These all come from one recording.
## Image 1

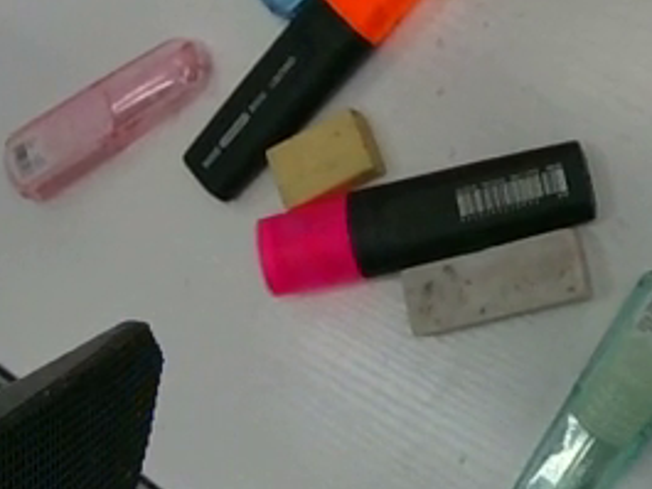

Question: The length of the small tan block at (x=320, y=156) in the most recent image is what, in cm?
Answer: 3.5 centimeters

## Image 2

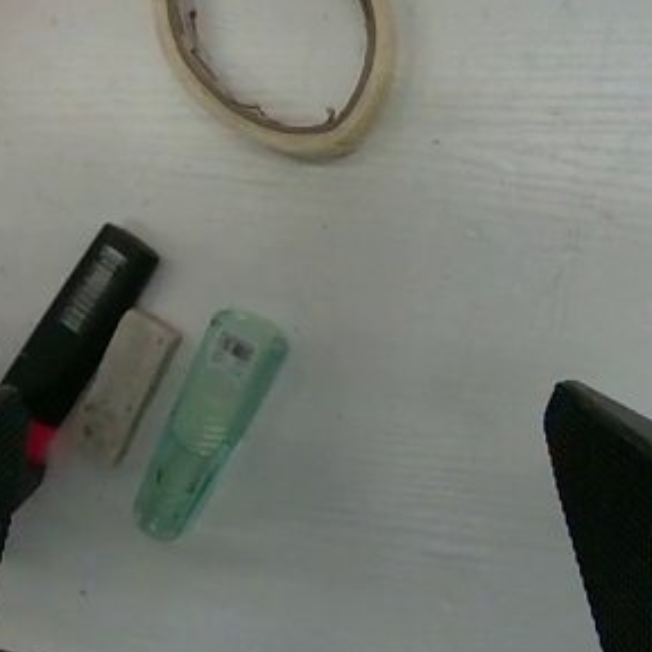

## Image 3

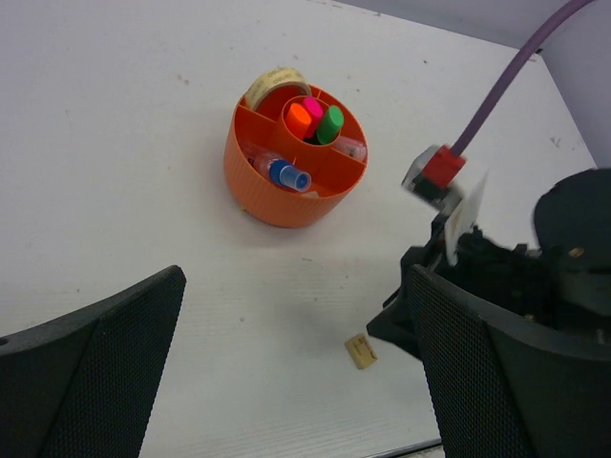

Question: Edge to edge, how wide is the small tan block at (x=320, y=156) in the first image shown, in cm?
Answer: 2.2 centimeters

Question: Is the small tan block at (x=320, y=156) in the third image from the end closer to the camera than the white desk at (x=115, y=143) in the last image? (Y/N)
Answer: Y

